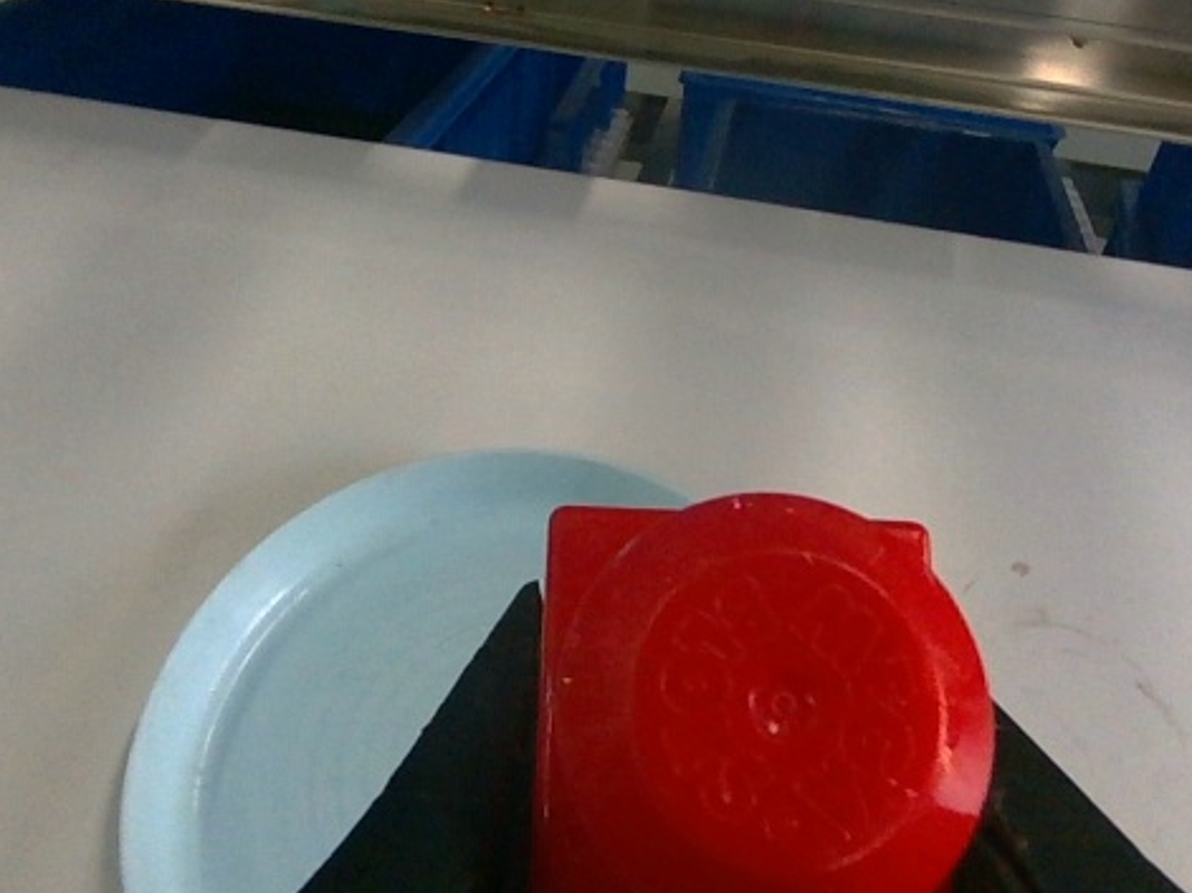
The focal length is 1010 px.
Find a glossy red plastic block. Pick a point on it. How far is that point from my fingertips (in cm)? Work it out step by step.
Where the fingertips would meet: pixel (708, 620), depth ≈ 10.1 cm
Glossy red plastic block: pixel (765, 712), depth ≈ 6.5 cm
Ahead = object depth - fingertip depth = 6.5 - 10.1 = -3.6 cm
Right of the fingertips ≈ 0.0 cm
Down from the fingertips ≈ -0.2 cm
Straight-line distance = √(ahead² + right² + down²) = √((-3.6)² + 0.0² + (-0.2)²) = 3.6 cm
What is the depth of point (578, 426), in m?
0.356
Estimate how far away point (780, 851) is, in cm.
6.2
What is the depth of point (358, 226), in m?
0.428
